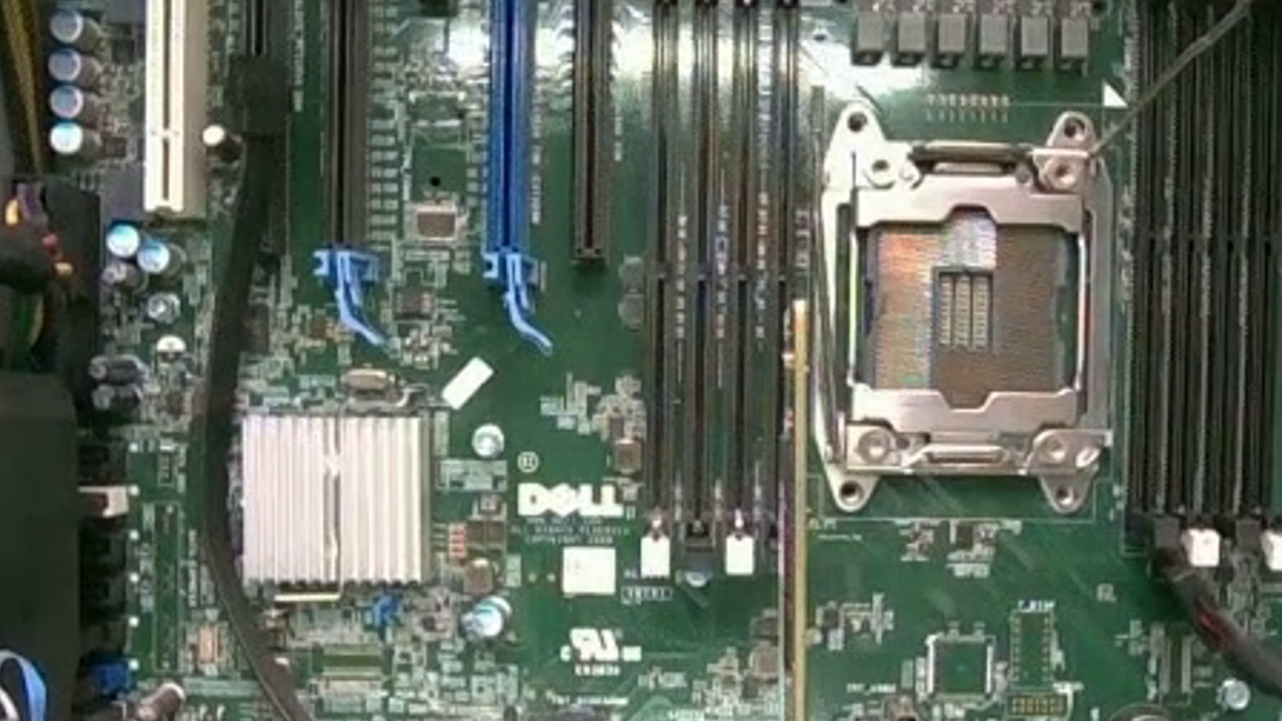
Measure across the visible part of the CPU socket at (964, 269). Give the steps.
Actual size ≈ 8.5 cm
Edges: (964, 144), (964, 476)
Size in the image = 476 − 144 = 332 px
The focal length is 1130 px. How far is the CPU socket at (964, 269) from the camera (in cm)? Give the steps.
Depth = focal length × actual size ÷ size in the image = 1130 × 8.5 ÷ 332 = 28.9 cm
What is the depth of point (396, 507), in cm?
28.4
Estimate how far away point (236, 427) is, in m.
0.287
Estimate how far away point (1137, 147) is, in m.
0.292
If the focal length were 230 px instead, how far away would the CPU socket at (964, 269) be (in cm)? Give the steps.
Depth = focal length × actual size ÷ size in the image = 230 × 8.5 ÷ 332 = 5.9 cm
